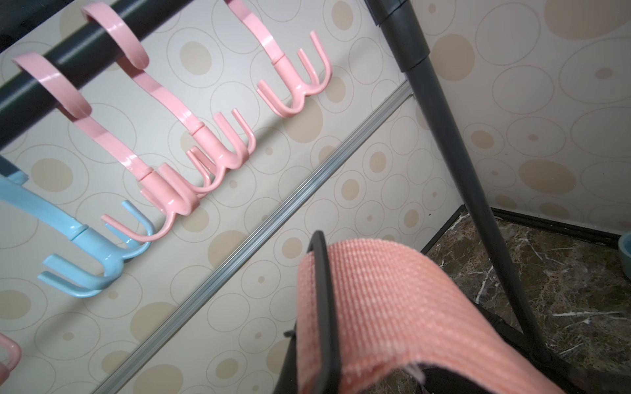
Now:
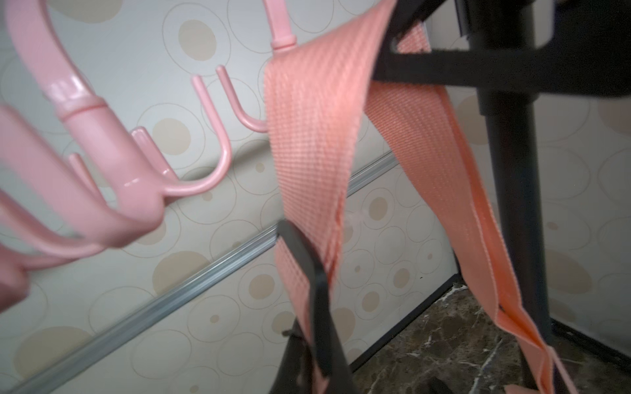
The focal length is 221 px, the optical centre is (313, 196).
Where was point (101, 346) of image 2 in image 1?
[185, 310]
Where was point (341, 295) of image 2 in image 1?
hidden
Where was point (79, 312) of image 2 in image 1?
[163, 290]
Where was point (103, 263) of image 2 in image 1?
[170, 251]
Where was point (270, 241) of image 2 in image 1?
[291, 208]
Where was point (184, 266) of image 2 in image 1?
[229, 243]
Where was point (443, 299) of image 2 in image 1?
[451, 228]
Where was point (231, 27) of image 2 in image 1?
[218, 38]
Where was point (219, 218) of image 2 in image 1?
[246, 199]
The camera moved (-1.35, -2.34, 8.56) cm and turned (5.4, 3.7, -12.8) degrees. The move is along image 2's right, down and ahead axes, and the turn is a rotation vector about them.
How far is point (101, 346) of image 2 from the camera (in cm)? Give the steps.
In image 1: (185, 310)
Lens distortion: small, but non-square pixels can throw off triangulation
Depth ≈ 37.6 cm
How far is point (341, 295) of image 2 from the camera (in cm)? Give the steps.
In image 1: hidden, so can't triangulate
Depth ≈ 58.0 cm
